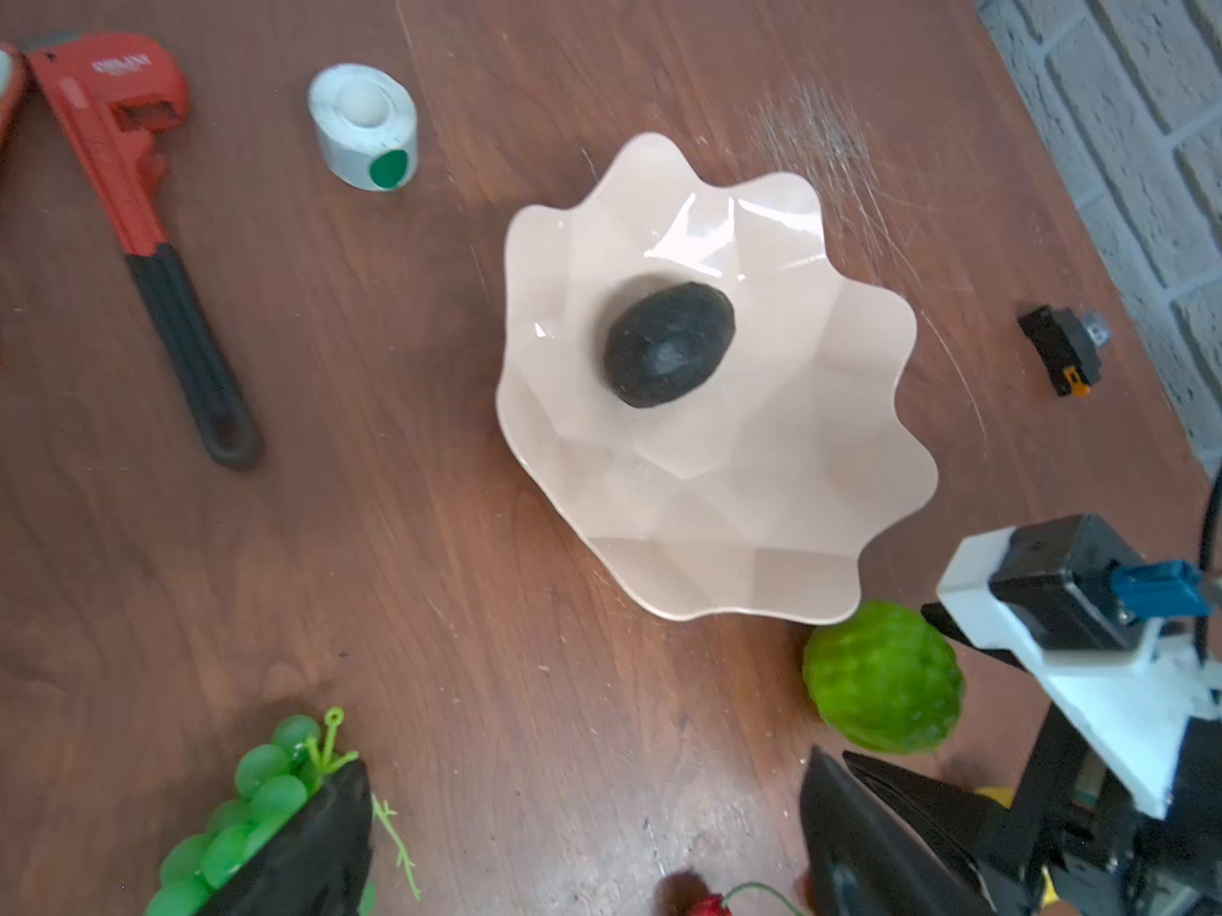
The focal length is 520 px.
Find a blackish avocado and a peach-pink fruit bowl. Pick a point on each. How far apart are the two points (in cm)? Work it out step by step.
Blackish avocado: at (666, 343), depth ≈ 28.2 cm
Peach-pink fruit bowl: at (743, 517), depth ≈ 29.2 cm
Difference across the image ≈ 9.9 cm
Depth difference = 29.2 - 28.2 = 1.0 cm
Straight-line distance = sqrt(difference across the image^2 + depth difference^2) = sqrt(9.9^2 + 1.0^2) = 10.0 cm
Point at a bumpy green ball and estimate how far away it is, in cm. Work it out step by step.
Position in the image: (883, 676)
Edges: (821, 718), (952, 648)
Span in the image = sqrt((952 - 821)^2 + (718 - 648)^2) = 149 px
True span ≈ 7.5 cm
Depth = focal length * true span / span in the image = 520 * 7.5 / 149 = 26.2 cm
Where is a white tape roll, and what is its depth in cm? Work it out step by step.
Position in the image: (367, 126)
Edges: (316, 127), (417, 127)
Span in the image = 417 - 316 = 101 px
True span ≈ 5.3 cm
Depth = focal length * true span / span in the image = 520 * 5.3 / 101 = 27.3 cm
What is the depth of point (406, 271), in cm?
30.4
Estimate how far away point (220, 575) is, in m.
0.24
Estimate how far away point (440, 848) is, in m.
0.24
